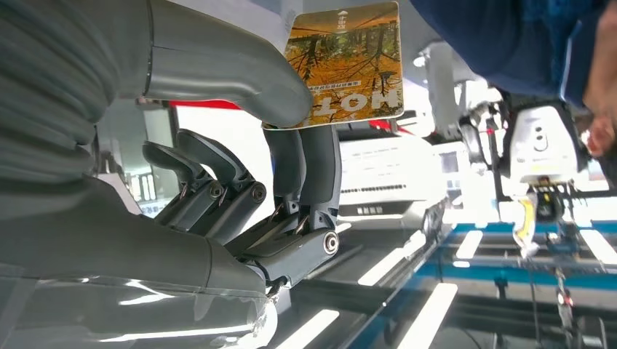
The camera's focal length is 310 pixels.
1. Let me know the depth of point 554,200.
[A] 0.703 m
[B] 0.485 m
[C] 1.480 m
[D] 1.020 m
C
